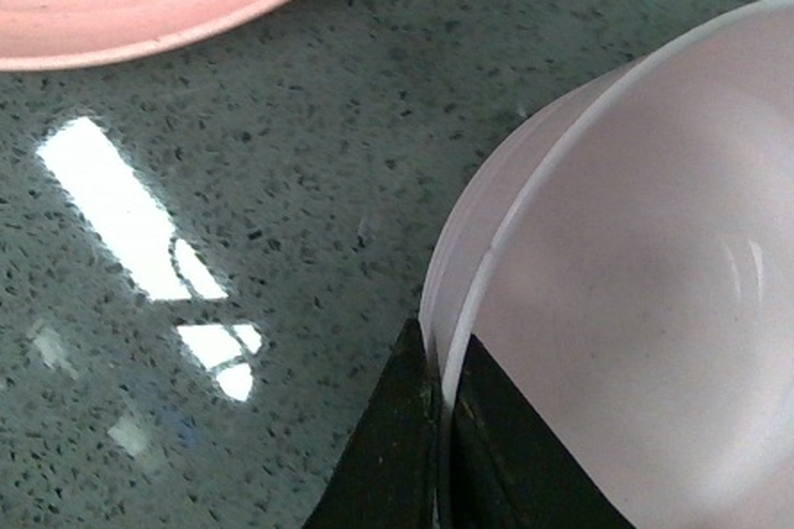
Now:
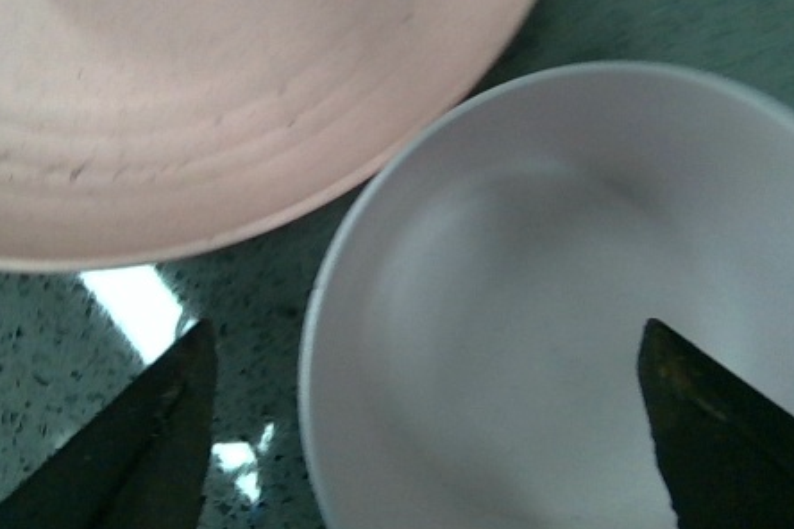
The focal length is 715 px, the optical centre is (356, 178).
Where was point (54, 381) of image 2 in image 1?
[11, 197]
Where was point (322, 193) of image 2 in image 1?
[271, 0]
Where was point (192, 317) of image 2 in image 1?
[147, 137]
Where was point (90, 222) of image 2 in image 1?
[41, 32]
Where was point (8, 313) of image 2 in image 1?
out of view
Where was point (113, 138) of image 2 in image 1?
out of view
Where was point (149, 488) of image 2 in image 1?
on the gripper
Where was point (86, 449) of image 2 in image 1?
on the gripper
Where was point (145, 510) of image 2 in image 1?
on the gripper
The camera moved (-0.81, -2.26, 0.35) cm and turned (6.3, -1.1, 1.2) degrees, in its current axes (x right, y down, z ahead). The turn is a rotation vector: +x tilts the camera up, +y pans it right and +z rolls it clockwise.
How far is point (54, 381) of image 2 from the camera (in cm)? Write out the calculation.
In image 1: (11, 197)
Lens distortion: small
With the camera's turn undone = (11, 197) rotated by (-6.3, 1.1, -1.2) degrees = (26, 283)
Disparity in y = 283 - 381 = -98 px
Pixels from centre = 283 - 178 = 105 px
Depth = (focal length * move down - pixels from centre * move ahead) / disparity = (715 * (-2.26) - 105 * 0.35) / (-98) = (-1615.9 - 36.75) / (-98) = -1652.65 / (-98) = 16.9 cm
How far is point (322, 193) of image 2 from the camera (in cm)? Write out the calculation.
In image 1: (271, 0)
Lens distortion: small
With the camera's turn undone = (271, 0) rotated by (-6.3, 1.1, -1.2) degrees = (284, 83)
Disparity in y = 83 - 193 = -110 px
Pixels from centre = 83 - 178 = -95 px
Depth = (focal length * move down - pixels from centre * move ahead) / disparity = (715 * (-2.26) - (-95) * 0.35) / (-110) = (-1615.9 - (-33.25)) / (-110) = -1582.65 / (-110) = 14.4 cm
